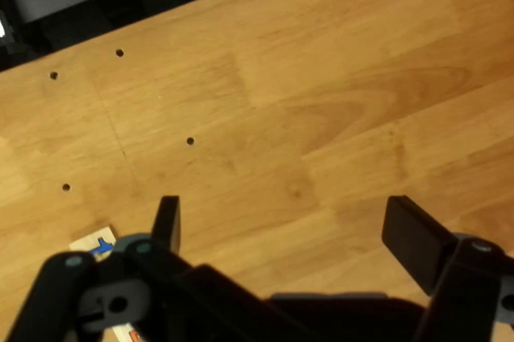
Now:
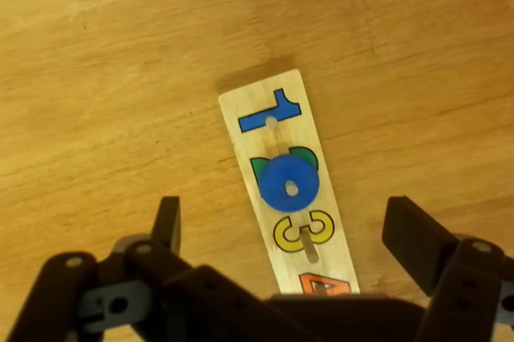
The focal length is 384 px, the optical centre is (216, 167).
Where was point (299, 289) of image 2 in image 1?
[132, 340]
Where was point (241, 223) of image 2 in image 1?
hidden
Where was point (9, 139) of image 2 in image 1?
out of view
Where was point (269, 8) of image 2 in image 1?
[91, 197]
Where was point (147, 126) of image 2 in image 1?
[34, 262]
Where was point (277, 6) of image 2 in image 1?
[95, 196]
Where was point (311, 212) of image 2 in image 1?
hidden
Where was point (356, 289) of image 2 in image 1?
hidden
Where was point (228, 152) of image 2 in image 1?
hidden
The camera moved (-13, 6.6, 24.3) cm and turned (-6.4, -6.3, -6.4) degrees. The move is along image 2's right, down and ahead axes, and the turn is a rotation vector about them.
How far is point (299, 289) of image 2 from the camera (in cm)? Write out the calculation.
In image 1: (132, 340)
Lens distortion: small
Corrected for the turn = (132, 340) rotated by (6.4, 6.3, 6.4) degrees = (163, 281)
Parallax in x = 163 - 299 = -136 px
Pixels from centre = 163 - 216 = -53 px
Depth = (focal length · move right - pixels from centre · move ahead) / parallax = (384 · (-13) - (-53) · 24.3) / (-136) = (-4992 - (-1287.9)) / (-136) = -3704.1 / (-136) = 27.2 cm
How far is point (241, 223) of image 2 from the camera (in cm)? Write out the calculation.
In image 1: hidden, so can't triangulate
Depth by eye ≈ 26.7 cm
